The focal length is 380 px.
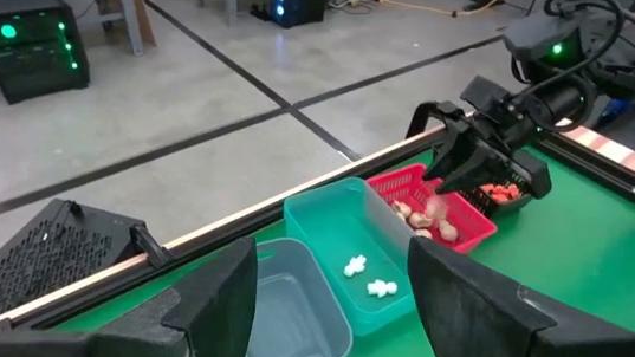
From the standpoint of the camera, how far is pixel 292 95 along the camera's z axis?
2557 mm

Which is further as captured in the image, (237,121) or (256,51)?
(256,51)

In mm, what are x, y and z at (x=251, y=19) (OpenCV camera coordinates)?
(-611, -1459, 3527)

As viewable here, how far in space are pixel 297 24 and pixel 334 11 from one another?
25.87 inches

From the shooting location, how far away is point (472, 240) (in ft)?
1.60

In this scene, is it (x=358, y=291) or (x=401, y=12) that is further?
(x=401, y=12)

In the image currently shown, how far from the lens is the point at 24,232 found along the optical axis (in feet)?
2.60

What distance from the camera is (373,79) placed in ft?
9.39

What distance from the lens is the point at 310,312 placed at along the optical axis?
0.44 m

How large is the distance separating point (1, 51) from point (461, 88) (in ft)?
9.84

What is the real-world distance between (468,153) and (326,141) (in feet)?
5.58

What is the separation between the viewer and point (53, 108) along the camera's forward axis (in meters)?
2.16

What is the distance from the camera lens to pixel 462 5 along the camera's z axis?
441.3 centimetres

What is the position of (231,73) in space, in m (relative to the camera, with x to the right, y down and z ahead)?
(-0.614, -0.740, 2.710)

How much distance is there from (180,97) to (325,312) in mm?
2256

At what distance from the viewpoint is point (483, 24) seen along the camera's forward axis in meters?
4.07

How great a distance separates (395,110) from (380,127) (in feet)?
0.82

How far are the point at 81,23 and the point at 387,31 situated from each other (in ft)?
8.35

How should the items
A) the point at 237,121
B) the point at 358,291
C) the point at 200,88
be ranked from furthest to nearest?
1. the point at 200,88
2. the point at 237,121
3. the point at 358,291

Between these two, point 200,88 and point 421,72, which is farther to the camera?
point 421,72

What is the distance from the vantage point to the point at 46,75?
2278mm

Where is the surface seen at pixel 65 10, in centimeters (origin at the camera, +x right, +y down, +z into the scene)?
(-153.1, -102.5, 226.4)

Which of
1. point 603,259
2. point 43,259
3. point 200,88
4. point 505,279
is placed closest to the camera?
point 505,279
